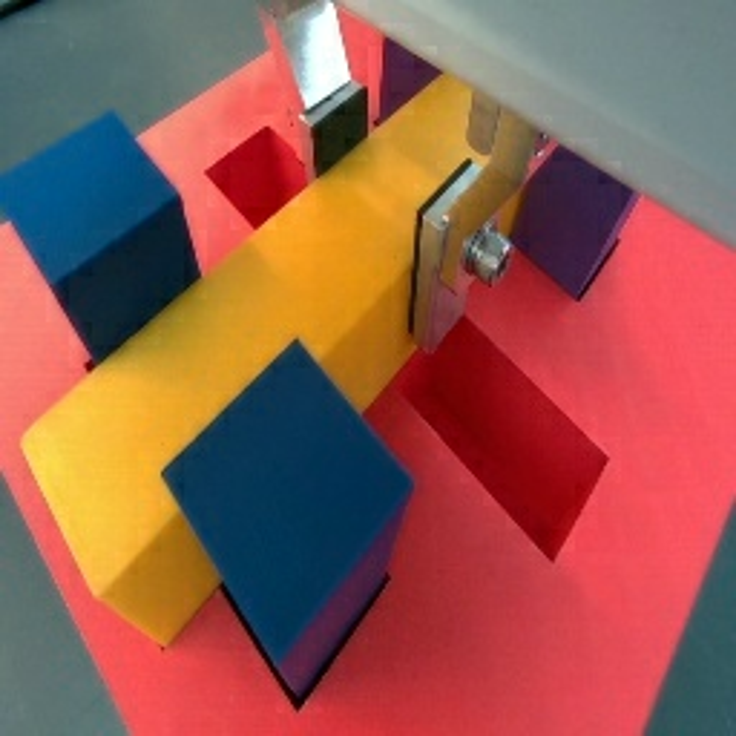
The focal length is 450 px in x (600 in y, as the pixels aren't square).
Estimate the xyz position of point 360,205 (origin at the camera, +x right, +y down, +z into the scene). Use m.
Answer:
(0.000, -0.035, 0.128)

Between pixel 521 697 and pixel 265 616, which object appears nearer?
pixel 265 616

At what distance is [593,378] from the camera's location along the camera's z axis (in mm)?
151

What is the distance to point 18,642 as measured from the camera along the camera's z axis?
15.8 cm

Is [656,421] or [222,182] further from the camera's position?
[222,182]

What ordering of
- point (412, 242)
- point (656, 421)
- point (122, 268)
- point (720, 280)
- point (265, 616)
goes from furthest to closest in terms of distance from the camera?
point (720, 280)
point (656, 421)
point (412, 242)
point (122, 268)
point (265, 616)

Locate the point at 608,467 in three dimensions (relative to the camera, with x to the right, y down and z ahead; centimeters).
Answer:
(7.7, 2.3, 13.8)

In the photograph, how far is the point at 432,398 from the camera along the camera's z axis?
19.6cm

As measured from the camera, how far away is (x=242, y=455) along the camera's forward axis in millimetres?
76

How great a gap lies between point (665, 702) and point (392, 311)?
0.151 meters

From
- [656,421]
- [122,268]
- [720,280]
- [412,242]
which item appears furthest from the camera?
[720,280]

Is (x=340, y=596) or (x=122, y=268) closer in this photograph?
(x=340, y=596)

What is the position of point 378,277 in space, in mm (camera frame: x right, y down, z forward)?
(5, -18, 116)

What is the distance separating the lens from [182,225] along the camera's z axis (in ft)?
0.345

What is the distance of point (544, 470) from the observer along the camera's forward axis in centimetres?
16.5

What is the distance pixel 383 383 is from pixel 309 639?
77 millimetres

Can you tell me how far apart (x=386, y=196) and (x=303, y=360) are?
0.061 metres

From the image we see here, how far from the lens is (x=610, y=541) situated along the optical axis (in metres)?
0.129

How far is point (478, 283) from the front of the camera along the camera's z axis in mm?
165

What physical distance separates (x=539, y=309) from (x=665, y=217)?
0.237 ft

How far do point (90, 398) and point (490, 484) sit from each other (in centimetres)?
14.3

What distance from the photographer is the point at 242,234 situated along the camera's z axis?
168 mm
